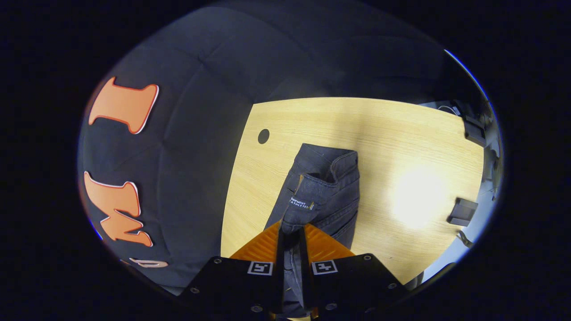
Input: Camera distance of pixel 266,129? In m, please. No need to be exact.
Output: 0.45m
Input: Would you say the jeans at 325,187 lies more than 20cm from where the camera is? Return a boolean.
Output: false
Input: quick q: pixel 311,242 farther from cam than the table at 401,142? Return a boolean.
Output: false
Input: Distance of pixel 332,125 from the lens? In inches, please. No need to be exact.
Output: 12in
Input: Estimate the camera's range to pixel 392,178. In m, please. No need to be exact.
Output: 0.22m
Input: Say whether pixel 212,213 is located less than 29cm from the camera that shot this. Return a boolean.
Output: false
